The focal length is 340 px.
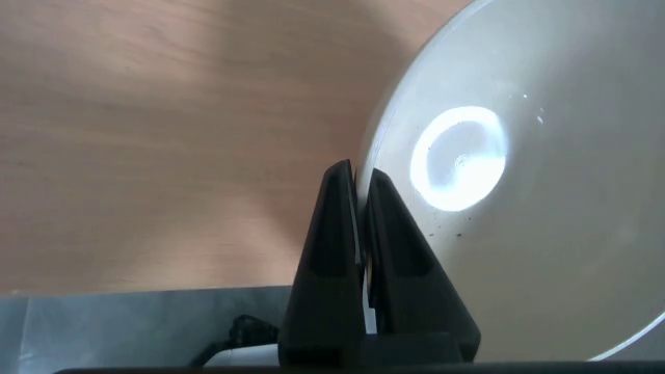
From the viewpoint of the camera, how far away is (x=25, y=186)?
0.387 ft

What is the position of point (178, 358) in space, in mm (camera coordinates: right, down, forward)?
(-368, 401, 797)

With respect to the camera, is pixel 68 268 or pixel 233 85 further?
pixel 233 85

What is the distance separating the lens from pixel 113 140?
5.24 inches

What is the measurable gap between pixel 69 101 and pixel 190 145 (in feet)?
0.153

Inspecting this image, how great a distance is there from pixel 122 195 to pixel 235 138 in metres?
0.052

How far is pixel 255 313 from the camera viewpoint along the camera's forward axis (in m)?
0.881

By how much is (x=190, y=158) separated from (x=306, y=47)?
8.8 centimetres

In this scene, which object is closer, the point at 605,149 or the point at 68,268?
the point at 68,268

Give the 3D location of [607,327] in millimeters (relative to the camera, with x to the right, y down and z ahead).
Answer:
(124, 62, 151)

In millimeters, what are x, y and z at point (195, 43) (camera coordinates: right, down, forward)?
(-64, -69, 157)

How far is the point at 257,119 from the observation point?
0.161 meters

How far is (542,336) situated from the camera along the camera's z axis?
154mm

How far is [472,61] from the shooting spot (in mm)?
148

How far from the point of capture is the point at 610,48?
0.144 metres

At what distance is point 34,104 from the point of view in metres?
0.125

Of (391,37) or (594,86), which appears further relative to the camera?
(391,37)

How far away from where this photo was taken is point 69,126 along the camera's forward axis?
12.8 cm

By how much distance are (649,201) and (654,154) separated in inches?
0.87

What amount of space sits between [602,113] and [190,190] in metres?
0.194

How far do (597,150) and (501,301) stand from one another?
0.090 metres
